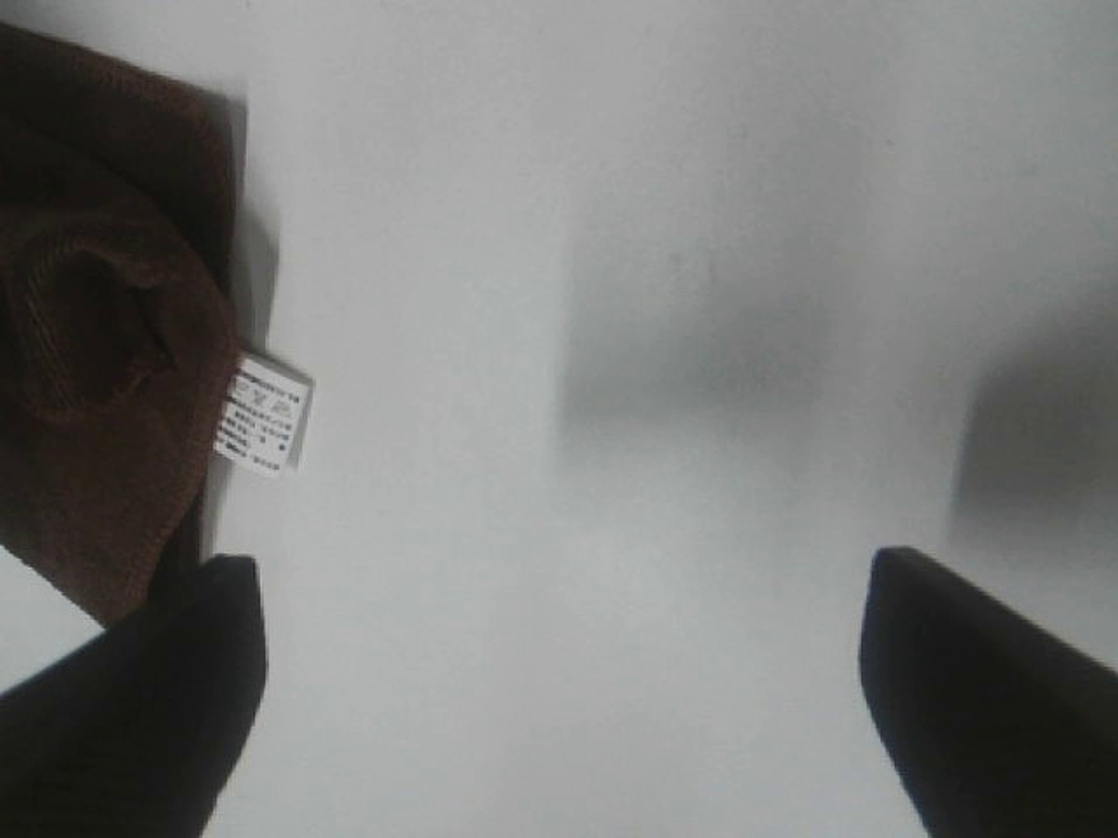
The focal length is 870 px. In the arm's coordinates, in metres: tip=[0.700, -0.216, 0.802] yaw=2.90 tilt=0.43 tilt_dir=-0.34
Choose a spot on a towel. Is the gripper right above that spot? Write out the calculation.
Towel: at (105, 350)
Going straight down, the gripper lands at: (682, 455)
Error right in the image ≈ -0.143 m
Error up in the image ≈ 0.007 m
Image right, in the arm's axes = (cos(yaw), sin(yaw)) = (cos(2.90), sin(2.90)) = (-0.971, 0.239)
Image up, in the arm's axes = (-sin(yaw), cos(yaw)) = (-0.239, -0.971)
Move = error right × image right + error up × image up = -0.143 × (-0.971, 0.239) + 0.007 × (-0.239, -0.971) = (0.137, -0.041) m
Target = tip + move = (0.700, -0.216) + (0.137, -0.041) = (0.837, -0.257) m
Distance to move = √(0.137² + (-0.041)²) = 0.143 m
Lined up (within 0.02 m)? 0.143 ≥ 0.02, so no
